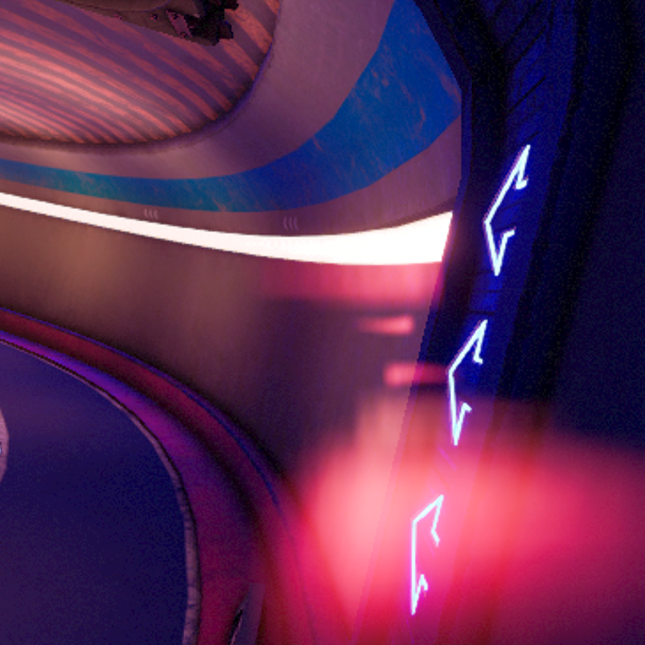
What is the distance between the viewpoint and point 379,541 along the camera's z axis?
546cm

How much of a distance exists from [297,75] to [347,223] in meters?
3.90

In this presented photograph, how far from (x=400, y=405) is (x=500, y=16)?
5.92 metres

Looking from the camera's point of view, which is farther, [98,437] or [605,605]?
[98,437]

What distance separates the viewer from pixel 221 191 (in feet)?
79.4

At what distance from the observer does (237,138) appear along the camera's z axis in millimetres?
18022

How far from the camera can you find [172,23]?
10750 mm

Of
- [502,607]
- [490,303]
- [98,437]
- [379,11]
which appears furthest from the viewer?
[98,437]

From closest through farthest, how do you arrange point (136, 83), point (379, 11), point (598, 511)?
point (598, 511), point (379, 11), point (136, 83)

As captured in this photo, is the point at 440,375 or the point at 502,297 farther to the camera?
the point at 440,375

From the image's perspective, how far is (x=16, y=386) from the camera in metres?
26.5

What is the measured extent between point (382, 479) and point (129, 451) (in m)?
13.9

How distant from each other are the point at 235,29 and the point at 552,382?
11796mm

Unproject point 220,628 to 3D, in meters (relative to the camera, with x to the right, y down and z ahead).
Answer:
(-1.88, 5.91, 11.02)

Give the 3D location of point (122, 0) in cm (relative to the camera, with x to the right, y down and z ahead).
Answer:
(-344, -573, 1103)

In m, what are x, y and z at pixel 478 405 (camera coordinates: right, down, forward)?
(0.99, 0.52, 3.40)

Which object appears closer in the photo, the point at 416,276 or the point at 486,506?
the point at 486,506

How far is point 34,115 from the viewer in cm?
2965

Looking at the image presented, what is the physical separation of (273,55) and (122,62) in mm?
8404

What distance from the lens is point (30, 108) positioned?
28.4m

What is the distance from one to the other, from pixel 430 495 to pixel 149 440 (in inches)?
755

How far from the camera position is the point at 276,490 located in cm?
1544

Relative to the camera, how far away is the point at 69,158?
3270 centimetres
